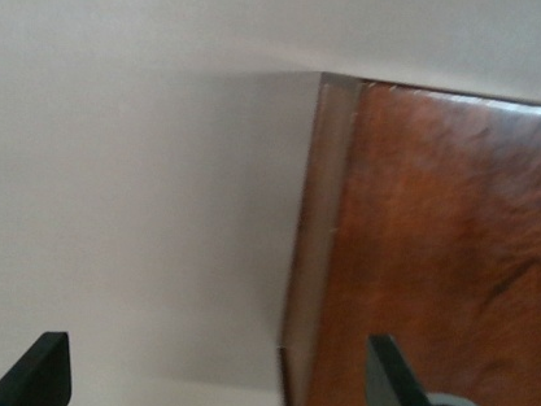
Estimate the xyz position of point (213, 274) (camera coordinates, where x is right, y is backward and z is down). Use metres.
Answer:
(-0.070, -0.617, 0.086)

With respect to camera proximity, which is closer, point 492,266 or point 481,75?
point 492,266

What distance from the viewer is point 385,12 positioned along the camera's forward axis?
1.775 feet

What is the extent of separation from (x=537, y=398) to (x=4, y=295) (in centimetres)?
58.2

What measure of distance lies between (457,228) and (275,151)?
249 millimetres

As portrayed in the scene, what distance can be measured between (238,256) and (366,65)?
0.267m

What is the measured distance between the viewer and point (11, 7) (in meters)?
0.527

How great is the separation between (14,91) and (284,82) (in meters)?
0.308

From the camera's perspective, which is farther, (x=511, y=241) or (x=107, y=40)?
(x=107, y=40)

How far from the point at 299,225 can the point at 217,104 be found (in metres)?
0.170

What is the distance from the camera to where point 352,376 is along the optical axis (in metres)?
0.416

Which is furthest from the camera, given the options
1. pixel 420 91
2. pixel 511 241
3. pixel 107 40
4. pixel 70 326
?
pixel 70 326

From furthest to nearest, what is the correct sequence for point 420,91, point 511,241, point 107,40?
point 107,40 > point 511,241 > point 420,91

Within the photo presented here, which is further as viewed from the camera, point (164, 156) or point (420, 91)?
point (164, 156)

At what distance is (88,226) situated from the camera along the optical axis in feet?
1.959

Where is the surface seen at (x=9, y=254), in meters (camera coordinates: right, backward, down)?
(-0.319, -0.604, 0.063)

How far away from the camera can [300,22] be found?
541 millimetres

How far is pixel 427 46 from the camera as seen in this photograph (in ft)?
1.811

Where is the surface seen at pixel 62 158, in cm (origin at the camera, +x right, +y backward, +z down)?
(-24.3, -57.5, -5.2)

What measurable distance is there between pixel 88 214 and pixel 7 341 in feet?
0.673

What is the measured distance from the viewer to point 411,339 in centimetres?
40.8

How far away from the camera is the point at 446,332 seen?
0.407m

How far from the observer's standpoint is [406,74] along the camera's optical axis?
0.560m
